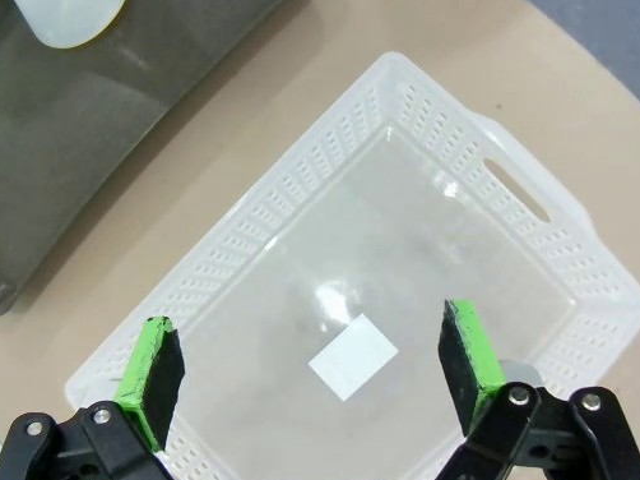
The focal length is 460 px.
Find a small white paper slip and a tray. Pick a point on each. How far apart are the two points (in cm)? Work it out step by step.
Small white paper slip: pixel (351, 359), depth ≈ 30.0 cm
Tray: pixel (306, 304), depth ≈ 30.9 cm
Difference in the image plane ≈ 4.7 cm
Depth difference = 30.9 - 30.0 = 0.9 cm
Distance = √(difference in the image plane² + depth difference²) = √(4.7² + 0.9²) = 4.8 cm
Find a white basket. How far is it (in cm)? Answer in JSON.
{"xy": [394, 110], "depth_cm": 29.8}
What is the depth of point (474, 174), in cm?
27.3
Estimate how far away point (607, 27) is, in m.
1.181
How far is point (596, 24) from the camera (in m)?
1.188
